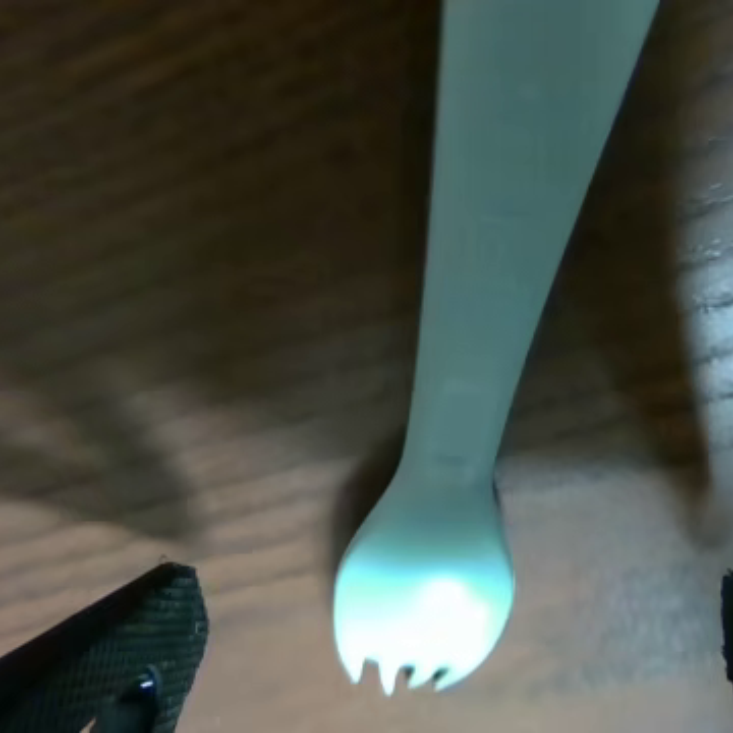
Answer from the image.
Getting the TCP in line with the white plastic fork at [540, 53] takes 10mm to the right and 71mm up.
The distance from the camera to the white plastic fork at [540, 53] is 64mm.
